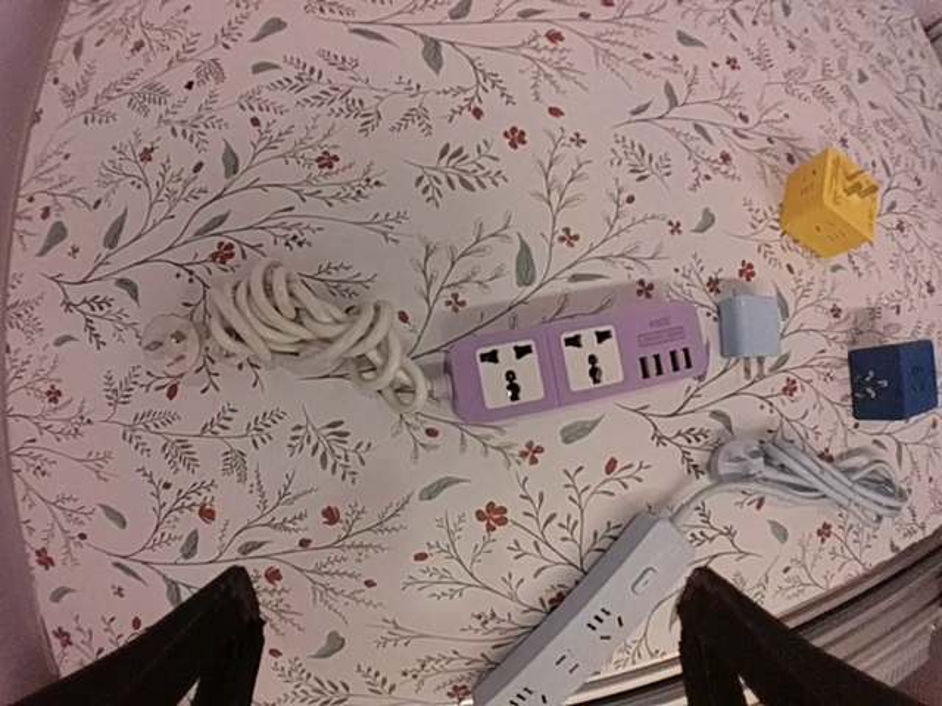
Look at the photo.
### To reach the blue socket cube at [894, 389], which way would the purple power strip need to slide across the image, right or left?
right

### If the camera-carrying gripper advances 10 cm, do the fingertips stop short of the point even with the purple power strip? (Y/N)
Y

